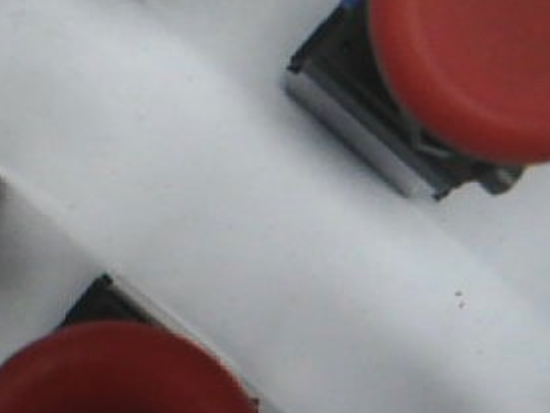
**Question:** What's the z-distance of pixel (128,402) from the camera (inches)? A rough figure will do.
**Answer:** Maybe 4 inches.

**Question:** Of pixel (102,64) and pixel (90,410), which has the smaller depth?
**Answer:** Pixel (90,410) is nearer.

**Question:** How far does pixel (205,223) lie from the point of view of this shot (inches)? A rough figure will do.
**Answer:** That's 7 inches.

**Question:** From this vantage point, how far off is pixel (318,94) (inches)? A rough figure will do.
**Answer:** 7 inches, roughly.

